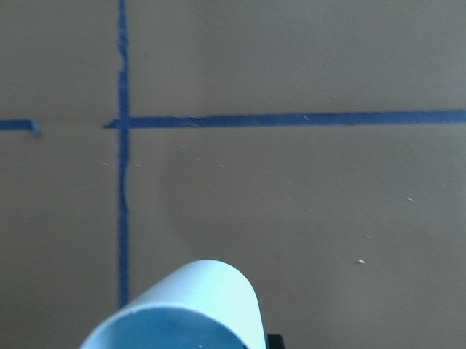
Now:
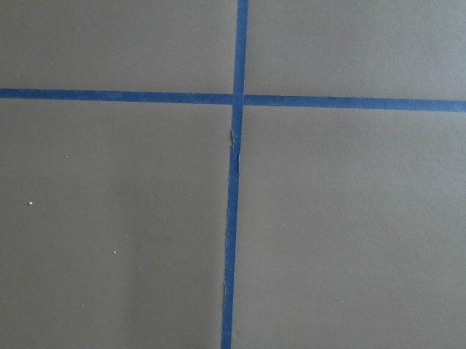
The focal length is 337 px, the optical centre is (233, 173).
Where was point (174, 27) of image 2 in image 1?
out of view
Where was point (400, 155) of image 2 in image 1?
out of view
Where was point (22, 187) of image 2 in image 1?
[345, 240]
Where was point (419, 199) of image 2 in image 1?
out of view
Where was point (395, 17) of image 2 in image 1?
out of view
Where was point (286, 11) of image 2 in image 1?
out of view
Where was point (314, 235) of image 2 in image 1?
out of view
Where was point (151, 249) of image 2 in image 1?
out of view
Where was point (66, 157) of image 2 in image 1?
[406, 199]
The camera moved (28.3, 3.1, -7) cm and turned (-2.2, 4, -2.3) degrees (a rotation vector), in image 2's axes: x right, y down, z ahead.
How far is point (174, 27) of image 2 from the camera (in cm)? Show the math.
In image 1: out of view, so can't triangulate
Estimated depth ≈ 32.6 cm
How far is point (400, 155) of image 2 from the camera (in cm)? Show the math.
In image 1: out of view, so can't triangulate
Estimated depth ≈ 31.5 cm
